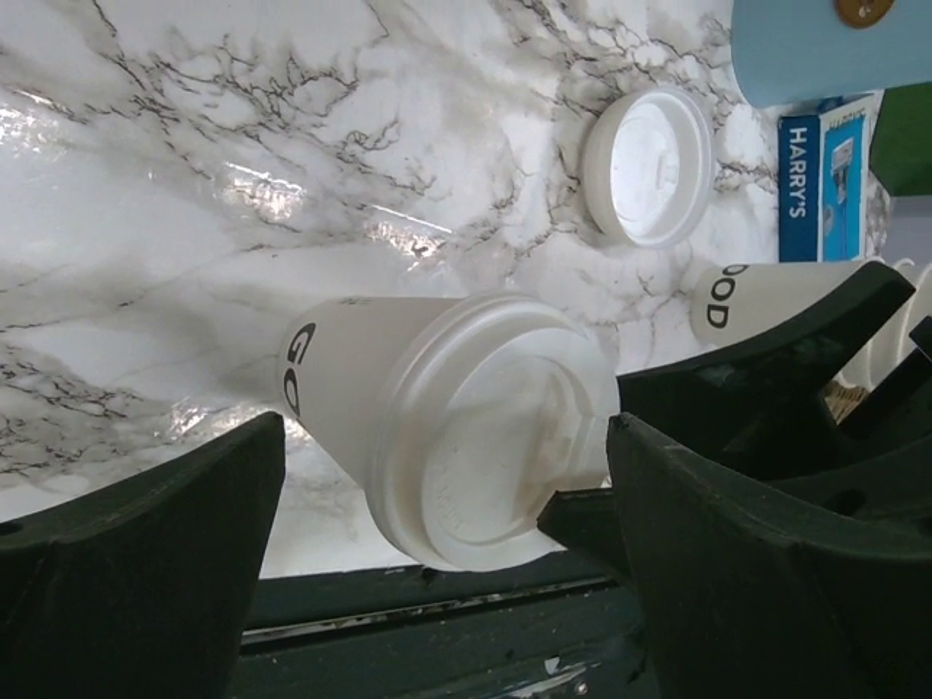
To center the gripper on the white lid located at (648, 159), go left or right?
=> right
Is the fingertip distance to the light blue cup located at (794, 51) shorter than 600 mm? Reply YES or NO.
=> YES.
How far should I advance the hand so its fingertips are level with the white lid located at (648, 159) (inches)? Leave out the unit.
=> 9.0
